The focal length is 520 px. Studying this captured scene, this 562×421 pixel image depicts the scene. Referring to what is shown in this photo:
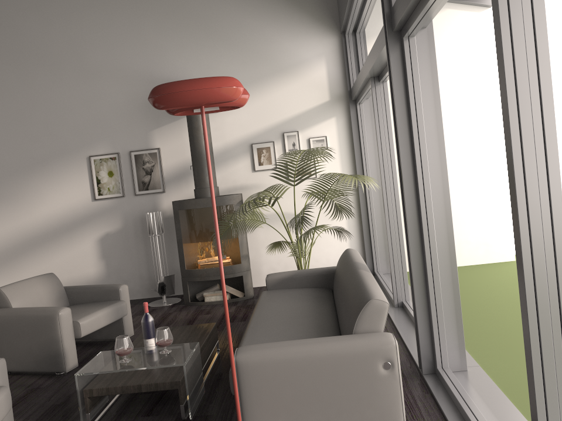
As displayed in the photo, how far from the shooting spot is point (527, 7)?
1.65 m

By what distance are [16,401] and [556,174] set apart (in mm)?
3810

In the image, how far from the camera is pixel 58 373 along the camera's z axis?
13.9ft

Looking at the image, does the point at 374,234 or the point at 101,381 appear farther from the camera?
the point at 374,234

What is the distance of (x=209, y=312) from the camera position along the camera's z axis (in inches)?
224

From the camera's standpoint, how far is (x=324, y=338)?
2.69 m

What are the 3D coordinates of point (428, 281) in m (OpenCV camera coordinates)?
(0.93, 0.45, 3.28)

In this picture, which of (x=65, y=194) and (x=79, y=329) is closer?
(x=79, y=329)

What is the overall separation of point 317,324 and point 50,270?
475 centimetres

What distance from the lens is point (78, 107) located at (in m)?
6.69

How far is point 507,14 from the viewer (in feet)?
5.43

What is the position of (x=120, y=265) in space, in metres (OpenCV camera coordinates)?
(-2.10, 0.72, 6.82)

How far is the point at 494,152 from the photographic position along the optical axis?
254 inches

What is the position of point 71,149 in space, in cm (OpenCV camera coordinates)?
(-272, -79, 674)

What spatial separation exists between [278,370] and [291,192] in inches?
163

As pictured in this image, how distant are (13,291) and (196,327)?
169 centimetres

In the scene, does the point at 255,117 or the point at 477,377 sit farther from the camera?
the point at 255,117

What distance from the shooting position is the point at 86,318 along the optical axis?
172 inches

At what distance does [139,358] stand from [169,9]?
15.7 ft

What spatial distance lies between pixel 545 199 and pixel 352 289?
1639 millimetres

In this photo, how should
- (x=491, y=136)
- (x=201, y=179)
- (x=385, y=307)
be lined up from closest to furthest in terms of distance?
(x=385, y=307), (x=201, y=179), (x=491, y=136)

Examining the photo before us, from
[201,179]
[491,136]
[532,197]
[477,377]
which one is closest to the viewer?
[532,197]

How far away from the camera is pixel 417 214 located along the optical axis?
10.8 feet
